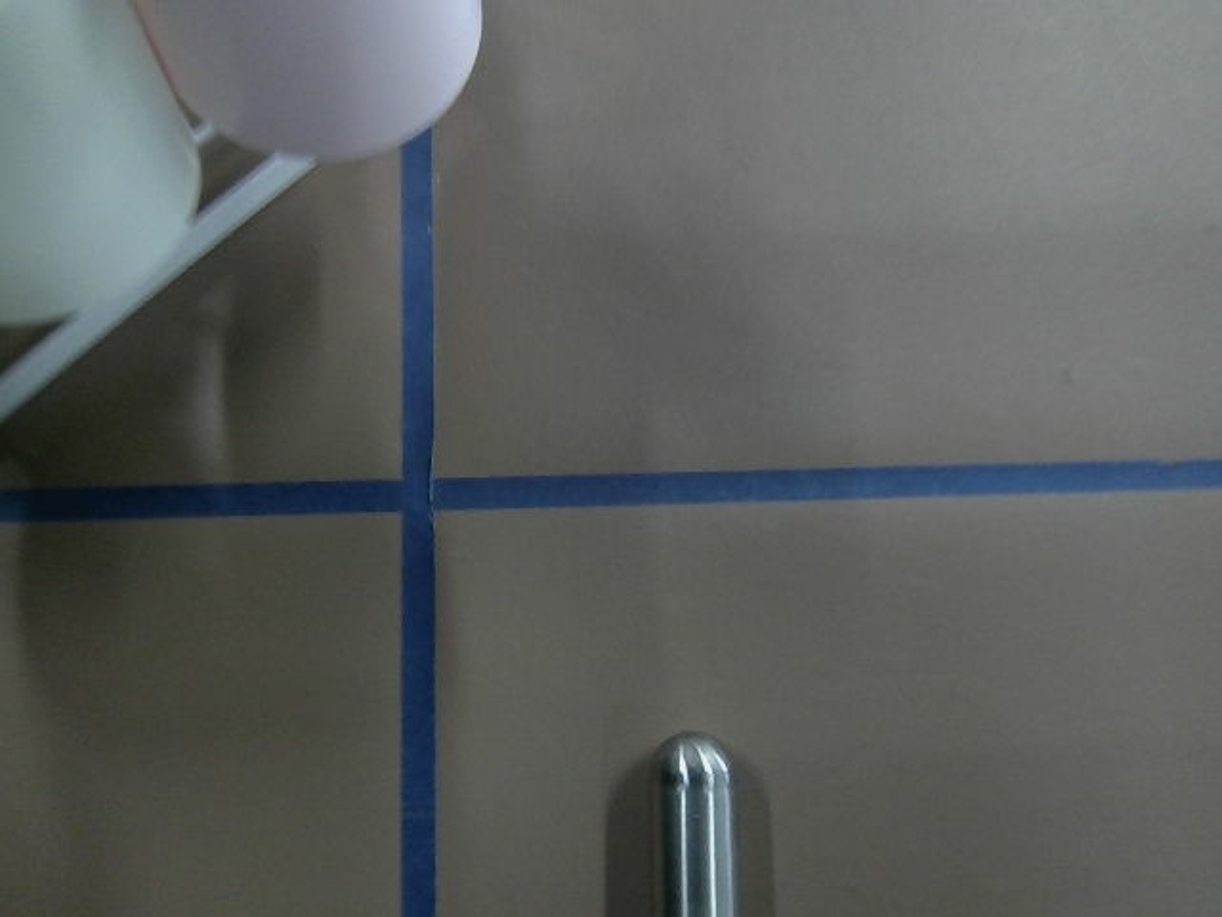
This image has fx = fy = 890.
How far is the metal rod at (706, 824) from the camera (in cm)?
24.7
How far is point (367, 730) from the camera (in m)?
0.26
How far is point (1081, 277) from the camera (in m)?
0.28
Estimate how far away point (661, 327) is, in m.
0.28
